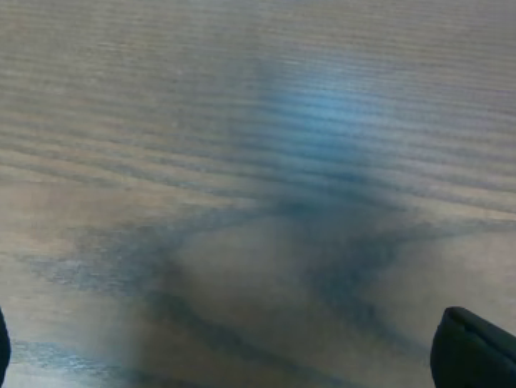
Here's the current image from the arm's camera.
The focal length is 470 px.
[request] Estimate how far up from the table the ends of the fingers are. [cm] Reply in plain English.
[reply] I'd estimate 9.7 centimetres.
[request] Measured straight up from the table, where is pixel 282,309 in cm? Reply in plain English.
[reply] Its height is 0.0 centimetres.
